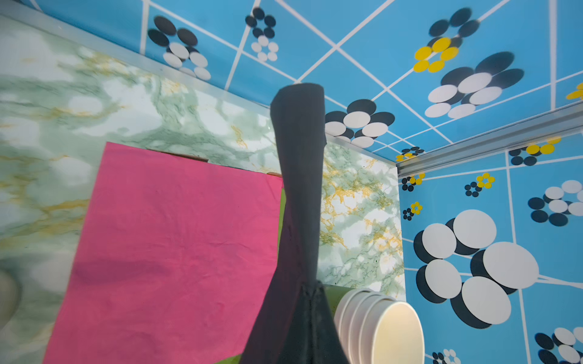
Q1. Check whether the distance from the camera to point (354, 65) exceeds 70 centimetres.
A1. No.

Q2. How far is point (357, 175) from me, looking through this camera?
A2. 47.0 centimetres.

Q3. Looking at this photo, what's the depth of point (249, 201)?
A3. 27.3 centimetres.

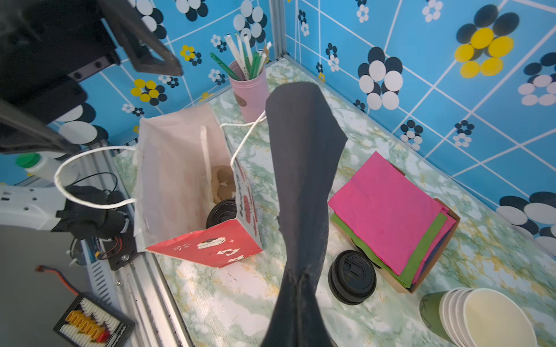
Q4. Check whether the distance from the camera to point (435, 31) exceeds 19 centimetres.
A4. Yes.

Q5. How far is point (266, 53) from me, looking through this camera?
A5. 48.7 centimetres.

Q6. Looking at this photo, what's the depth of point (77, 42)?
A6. 16.8 centimetres.

